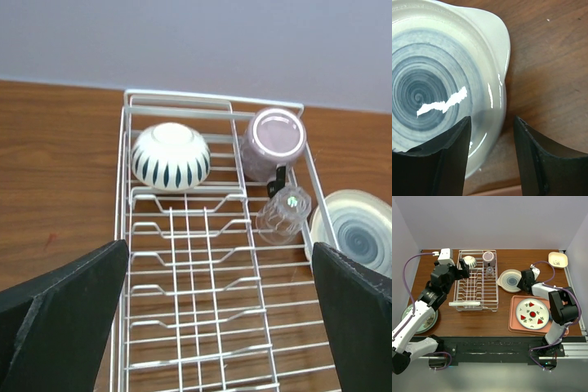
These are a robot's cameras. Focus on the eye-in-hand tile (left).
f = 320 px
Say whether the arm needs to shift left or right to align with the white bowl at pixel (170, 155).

left

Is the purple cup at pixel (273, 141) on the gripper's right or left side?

right

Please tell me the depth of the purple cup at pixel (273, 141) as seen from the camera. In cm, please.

42.8 centimetres

